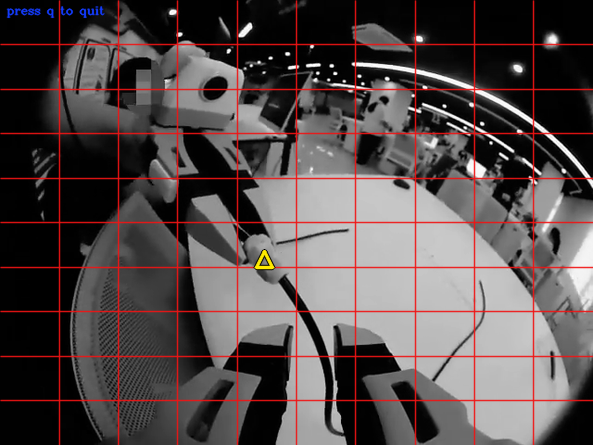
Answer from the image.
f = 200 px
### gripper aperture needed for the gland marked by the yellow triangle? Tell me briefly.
Just about 1.7cm.

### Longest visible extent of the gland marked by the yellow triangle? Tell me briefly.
Around 3.4cm long.

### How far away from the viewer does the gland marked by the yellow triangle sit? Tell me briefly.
11.8cm or so.

